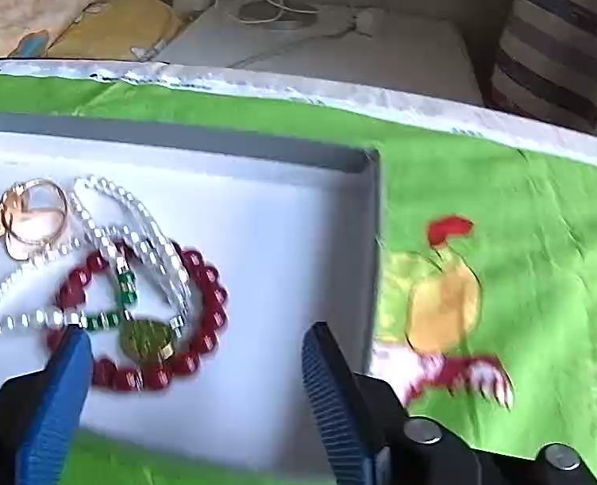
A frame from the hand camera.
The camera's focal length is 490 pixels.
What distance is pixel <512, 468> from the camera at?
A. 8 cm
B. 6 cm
A. 8 cm
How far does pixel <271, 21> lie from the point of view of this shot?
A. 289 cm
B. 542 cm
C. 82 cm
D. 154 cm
C. 82 cm
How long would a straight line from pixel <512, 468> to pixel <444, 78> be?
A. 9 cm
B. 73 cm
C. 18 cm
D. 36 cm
B. 73 cm
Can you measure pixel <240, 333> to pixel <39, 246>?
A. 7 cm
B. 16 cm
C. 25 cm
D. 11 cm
D. 11 cm
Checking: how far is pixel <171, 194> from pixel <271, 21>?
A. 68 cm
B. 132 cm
A. 68 cm
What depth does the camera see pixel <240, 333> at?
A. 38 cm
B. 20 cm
B. 20 cm
